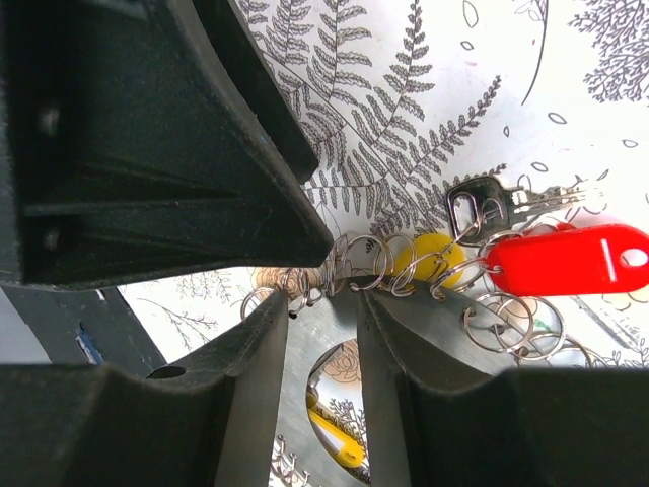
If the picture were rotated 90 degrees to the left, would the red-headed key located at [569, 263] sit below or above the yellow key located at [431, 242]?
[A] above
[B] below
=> [A] above
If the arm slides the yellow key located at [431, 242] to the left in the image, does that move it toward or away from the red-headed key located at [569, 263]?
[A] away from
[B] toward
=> [A] away from
